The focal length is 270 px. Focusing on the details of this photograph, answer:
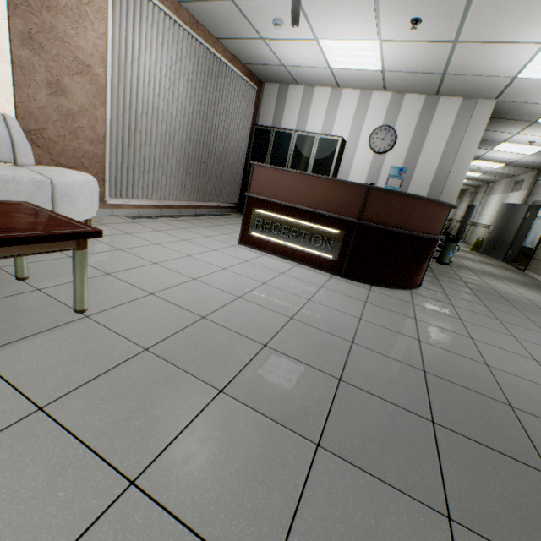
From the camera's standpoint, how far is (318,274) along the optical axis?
354 centimetres

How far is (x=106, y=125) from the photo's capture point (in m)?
3.79

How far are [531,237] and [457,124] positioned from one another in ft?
30.0

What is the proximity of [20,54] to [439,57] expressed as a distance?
5456 millimetres

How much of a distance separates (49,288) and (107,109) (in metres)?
3.08

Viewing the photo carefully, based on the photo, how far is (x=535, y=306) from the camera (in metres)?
4.35

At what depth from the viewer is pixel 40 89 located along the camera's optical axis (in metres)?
3.04

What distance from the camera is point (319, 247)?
3623mm

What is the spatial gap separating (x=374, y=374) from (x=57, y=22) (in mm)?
4762

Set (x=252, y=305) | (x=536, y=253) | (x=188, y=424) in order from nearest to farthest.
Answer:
(x=188, y=424) < (x=252, y=305) < (x=536, y=253)

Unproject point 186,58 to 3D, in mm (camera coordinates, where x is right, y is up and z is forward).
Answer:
(-1405, 3538, 4520)

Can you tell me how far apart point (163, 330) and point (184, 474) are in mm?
901

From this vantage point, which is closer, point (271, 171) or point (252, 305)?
point (252, 305)

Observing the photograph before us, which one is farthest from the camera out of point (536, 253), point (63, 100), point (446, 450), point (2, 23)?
point (536, 253)

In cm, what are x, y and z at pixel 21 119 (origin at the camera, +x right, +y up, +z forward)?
(-274, 166, 298)

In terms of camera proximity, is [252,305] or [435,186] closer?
[252,305]

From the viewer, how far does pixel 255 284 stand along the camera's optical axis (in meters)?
2.75

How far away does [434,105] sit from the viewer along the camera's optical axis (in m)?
5.51

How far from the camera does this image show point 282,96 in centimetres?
671

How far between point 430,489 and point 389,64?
19.2 feet

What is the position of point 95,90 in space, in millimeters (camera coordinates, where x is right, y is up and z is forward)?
(-2306, 2362, 3557)

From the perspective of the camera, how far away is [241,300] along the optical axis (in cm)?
233
